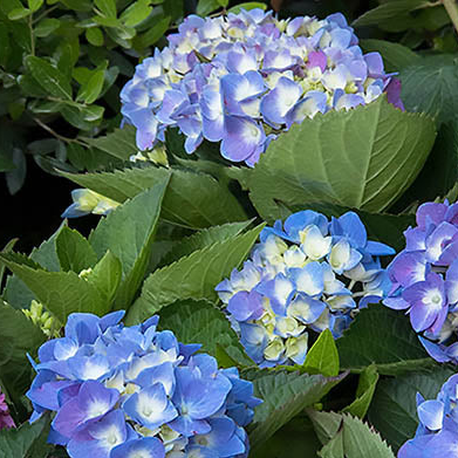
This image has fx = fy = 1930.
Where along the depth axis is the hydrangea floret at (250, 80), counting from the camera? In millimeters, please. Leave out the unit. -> 1183
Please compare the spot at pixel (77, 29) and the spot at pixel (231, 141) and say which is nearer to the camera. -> spot at pixel (231, 141)
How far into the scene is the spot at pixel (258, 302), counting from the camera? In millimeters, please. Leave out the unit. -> 1105
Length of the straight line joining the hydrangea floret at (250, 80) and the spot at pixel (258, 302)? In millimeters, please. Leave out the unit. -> 163
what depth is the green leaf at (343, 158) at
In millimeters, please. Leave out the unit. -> 1173
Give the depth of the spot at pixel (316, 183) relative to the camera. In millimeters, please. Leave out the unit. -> 1187
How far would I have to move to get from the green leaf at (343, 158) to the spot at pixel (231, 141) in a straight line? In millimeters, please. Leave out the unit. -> 74
